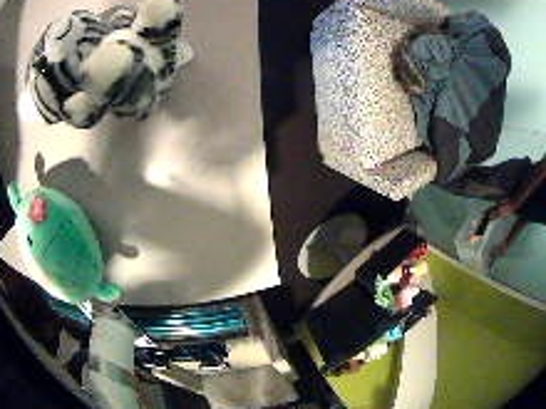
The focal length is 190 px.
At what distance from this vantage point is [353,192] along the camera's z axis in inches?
51.22

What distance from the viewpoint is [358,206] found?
139.0cm

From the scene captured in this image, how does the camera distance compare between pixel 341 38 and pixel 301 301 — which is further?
pixel 301 301

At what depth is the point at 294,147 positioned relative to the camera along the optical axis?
0.995 meters

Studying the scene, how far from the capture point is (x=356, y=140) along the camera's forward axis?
2.114 ft

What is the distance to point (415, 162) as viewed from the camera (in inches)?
25.00

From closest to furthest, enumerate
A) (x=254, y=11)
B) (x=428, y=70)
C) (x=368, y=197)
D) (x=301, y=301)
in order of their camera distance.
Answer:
1. (x=254, y=11)
2. (x=428, y=70)
3. (x=368, y=197)
4. (x=301, y=301)

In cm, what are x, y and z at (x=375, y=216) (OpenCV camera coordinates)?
(88.5, 15.5, 153.0)

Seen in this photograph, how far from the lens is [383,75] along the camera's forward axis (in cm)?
49.4

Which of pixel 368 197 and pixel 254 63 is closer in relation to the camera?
pixel 254 63

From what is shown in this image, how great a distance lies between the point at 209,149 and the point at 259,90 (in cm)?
7.9

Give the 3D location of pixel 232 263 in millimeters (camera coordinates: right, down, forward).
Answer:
(-54, 80, 254)

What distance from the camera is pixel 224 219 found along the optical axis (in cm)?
21.9

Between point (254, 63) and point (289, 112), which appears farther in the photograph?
point (289, 112)

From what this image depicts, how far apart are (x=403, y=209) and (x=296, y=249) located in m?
1.192

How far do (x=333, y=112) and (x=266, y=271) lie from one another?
727 mm

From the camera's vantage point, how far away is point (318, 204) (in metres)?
1.242

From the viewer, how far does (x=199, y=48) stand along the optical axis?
0.126m

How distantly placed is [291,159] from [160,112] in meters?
0.921

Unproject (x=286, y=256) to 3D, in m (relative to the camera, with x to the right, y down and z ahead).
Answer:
(0.091, 0.374, 1.368)

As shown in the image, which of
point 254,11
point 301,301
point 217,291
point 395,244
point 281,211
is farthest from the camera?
point 301,301

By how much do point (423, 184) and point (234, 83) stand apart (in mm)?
786

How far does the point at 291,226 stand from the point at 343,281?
49.0cm
